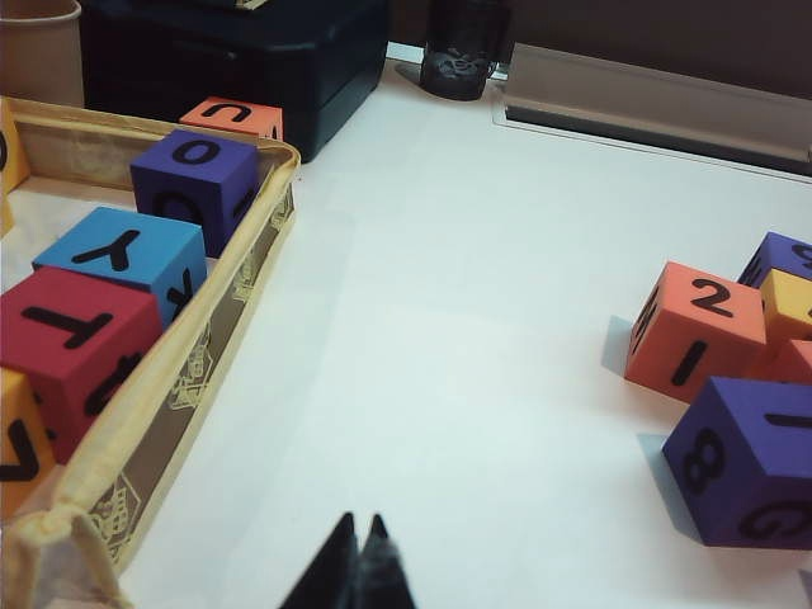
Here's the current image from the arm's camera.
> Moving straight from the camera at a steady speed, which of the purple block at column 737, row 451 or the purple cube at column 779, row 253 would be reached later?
the purple cube
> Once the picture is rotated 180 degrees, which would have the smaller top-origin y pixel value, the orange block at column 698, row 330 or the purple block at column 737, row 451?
the purple block
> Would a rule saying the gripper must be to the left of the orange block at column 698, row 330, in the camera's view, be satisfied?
yes
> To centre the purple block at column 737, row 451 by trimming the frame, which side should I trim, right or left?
left
